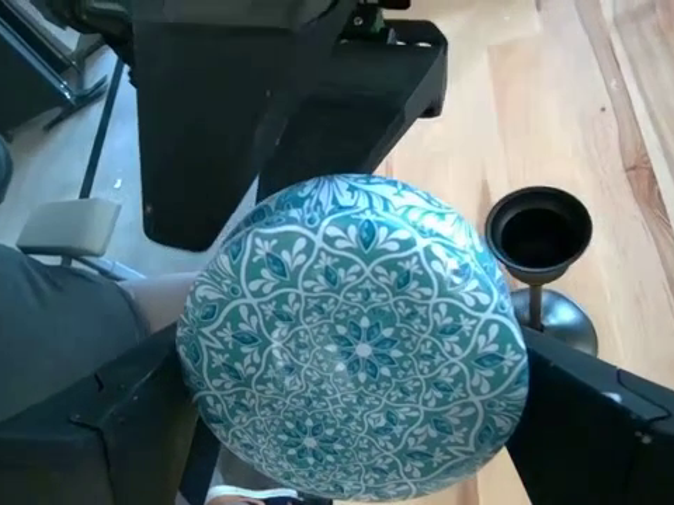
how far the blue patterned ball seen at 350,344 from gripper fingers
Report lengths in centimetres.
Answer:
The fingertips are 3.1 cm from the blue patterned ball seen at 350,344.
